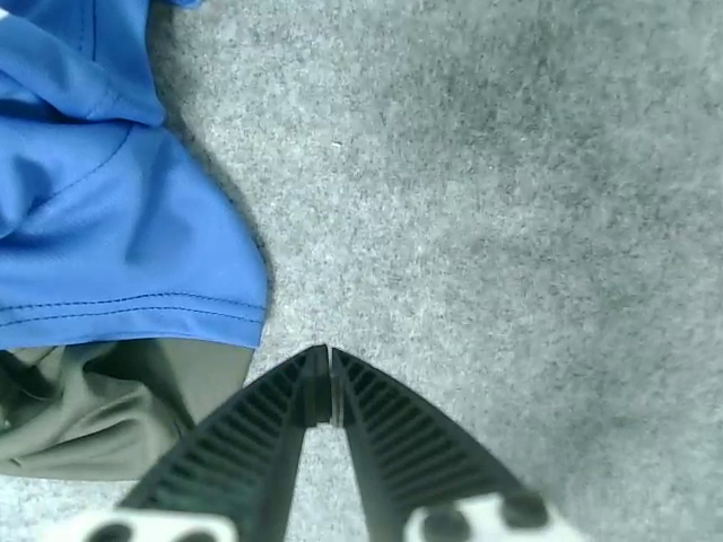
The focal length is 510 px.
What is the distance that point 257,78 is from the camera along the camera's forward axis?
192 mm

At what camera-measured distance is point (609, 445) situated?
243mm

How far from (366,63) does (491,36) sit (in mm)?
47

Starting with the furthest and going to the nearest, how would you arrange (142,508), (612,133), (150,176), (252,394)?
(612,133)
(150,176)
(252,394)
(142,508)

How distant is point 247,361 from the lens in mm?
222

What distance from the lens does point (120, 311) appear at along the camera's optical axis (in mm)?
195

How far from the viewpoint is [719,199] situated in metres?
0.207

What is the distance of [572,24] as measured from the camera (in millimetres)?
187

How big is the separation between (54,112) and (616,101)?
0.193m

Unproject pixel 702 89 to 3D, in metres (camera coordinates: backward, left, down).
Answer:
(-0.193, -0.130, -0.069)

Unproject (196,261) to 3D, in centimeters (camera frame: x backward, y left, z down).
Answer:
(-20.0, 6.4, -0.4)

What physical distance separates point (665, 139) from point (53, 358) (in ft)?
0.842

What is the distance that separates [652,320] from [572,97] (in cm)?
10.3

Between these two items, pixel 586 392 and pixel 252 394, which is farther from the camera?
pixel 586 392

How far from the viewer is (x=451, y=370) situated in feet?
0.755

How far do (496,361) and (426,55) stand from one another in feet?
0.433

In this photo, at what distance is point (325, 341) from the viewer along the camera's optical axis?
0.739 ft

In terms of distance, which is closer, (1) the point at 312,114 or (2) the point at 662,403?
(1) the point at 312,114

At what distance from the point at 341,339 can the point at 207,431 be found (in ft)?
0.428

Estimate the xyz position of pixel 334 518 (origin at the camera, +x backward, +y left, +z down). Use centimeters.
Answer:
(-24.8, 1.2, 11.9)

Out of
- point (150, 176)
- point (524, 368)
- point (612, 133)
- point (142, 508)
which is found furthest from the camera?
point (524, 368)

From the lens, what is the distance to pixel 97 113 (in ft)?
0.501

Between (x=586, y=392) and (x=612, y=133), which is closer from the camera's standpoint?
(x=612, y=133)
